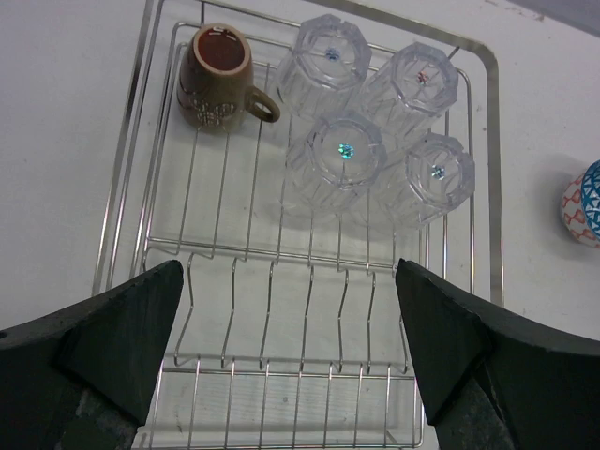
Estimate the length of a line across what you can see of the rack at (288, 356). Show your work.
Physical span ≈ 35.6 cm
Edge pixels: (103, 225), (501, 225)
Apparent span = 501 - 103 = 398 px
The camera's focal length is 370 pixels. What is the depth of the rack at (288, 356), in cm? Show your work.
Distance from the camera = focal length · physical span / apparent span = 370 · 35.6 / 398 = 33.1 cm
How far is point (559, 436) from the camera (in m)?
0.06
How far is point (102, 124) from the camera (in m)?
0.34
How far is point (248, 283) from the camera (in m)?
0.36
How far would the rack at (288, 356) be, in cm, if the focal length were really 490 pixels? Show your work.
Distance from the camera = focal length · physical span / apparent span = 490 · 35.6 / 398 = 43.8 cm
